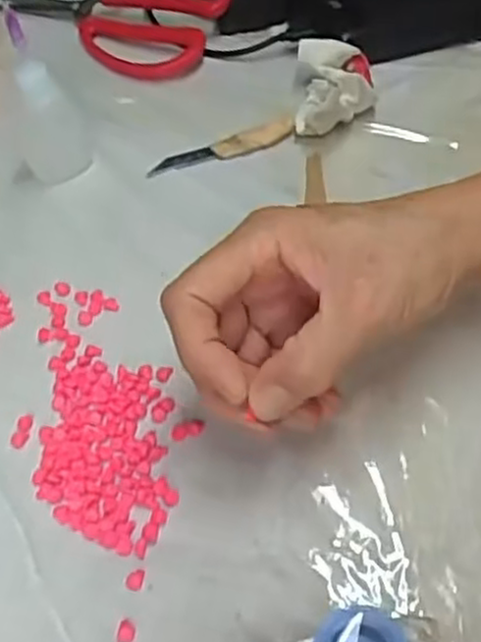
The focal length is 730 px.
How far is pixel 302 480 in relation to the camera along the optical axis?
298mm

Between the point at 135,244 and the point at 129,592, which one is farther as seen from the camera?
the point at 135,244

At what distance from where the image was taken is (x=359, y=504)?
0.962 ft

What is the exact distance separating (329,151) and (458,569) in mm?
236

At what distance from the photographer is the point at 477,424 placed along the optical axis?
1.024ft

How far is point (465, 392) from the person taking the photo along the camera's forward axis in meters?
0.320

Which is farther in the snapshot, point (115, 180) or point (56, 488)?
point (115, 180)

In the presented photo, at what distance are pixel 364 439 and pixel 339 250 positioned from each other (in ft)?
0.300

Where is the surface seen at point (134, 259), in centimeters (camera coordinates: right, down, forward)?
(-5.2, -3.0, 36.7)

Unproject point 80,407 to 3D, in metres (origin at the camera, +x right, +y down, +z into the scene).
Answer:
(-0.068, 0.038, 0.318)

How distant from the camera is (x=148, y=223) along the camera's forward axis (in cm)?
38.2

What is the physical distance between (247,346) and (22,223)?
0.523 feet

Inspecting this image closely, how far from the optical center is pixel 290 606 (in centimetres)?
27.1

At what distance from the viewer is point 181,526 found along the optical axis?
291 mm

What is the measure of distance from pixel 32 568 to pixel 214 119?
0.858 feet

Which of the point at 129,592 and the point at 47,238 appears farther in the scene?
the point at 47,238

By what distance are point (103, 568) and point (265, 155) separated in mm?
233

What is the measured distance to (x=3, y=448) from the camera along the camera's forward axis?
312 millimetres

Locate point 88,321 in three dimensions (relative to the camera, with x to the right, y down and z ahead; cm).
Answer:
(-7.0, 0.0, 34.7)

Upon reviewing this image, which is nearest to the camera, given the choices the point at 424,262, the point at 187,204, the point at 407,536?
the point at 424,262

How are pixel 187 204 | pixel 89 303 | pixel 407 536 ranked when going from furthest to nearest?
1. pixel 187 204
2. pixel 89 303
3. pixel 407 536

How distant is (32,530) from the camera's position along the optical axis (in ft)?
0.952

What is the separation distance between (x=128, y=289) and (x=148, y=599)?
0.478 feet
